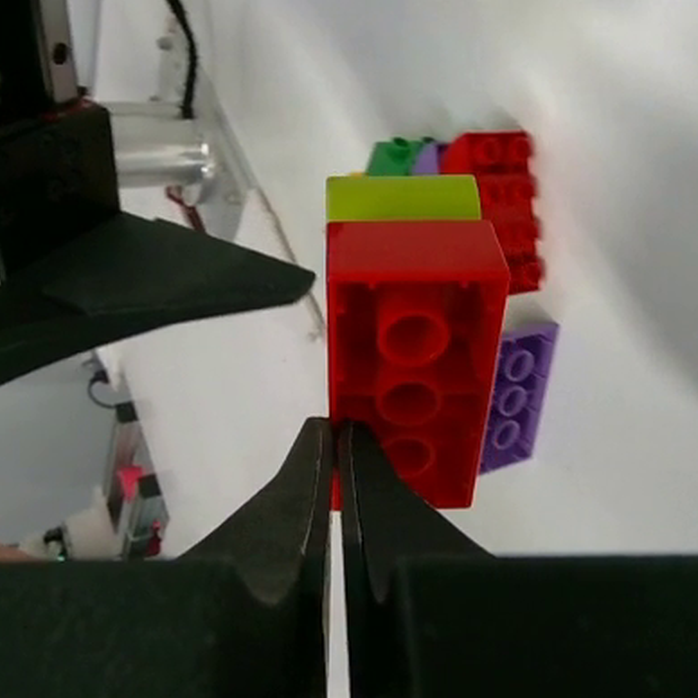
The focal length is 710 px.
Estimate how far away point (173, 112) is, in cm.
54.3
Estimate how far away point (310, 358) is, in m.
0.463
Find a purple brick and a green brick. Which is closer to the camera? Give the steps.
Purple brick: pixel (526, 349), depth ≈ 28.2 cm
Green brick: pixel (358, 198), depth ≈ 14.5 cm
Comparison: 14.5 < 28.2
Closer to the camera: green brick
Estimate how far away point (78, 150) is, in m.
0.218
